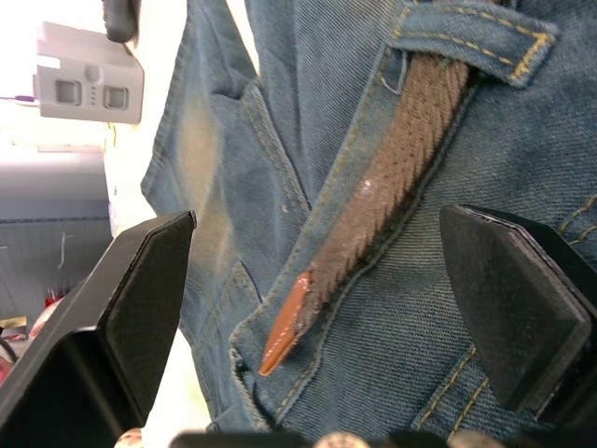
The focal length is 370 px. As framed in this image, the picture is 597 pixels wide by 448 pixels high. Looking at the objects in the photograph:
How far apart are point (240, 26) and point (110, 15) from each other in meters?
0.381

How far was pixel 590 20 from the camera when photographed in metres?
0.075

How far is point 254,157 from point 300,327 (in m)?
0.092

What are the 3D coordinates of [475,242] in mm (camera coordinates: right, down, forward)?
(40, 5, 81)

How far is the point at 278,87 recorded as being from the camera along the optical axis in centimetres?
17.2

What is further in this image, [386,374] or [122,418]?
[386,374]

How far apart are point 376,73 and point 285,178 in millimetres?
66

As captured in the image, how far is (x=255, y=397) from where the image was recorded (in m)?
0.183

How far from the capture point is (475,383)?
0.307 ft

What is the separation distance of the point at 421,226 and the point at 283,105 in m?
0.093

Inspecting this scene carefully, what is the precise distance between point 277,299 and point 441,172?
0.295 feet

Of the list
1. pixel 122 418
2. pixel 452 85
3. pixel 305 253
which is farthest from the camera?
pixel 305 253

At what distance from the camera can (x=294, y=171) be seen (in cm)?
16.2

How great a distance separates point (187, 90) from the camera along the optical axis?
0.317m

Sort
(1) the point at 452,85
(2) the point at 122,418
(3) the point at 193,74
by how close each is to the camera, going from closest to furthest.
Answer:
(2) the point at 122,418
(1) the point at 452,85
(3) the point at 193,74

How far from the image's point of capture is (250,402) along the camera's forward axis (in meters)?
0.185

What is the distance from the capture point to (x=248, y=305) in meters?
0.211

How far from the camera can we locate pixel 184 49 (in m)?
0.325

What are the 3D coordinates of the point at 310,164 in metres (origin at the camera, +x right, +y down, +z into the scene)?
(0.005, -0.022, 0.149)

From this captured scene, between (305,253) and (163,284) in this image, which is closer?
(163,284)

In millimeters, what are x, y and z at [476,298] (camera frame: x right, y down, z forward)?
(41, 18, 82)

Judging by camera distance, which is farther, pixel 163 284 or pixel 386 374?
pixel 386 374

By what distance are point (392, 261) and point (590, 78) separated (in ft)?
0.219
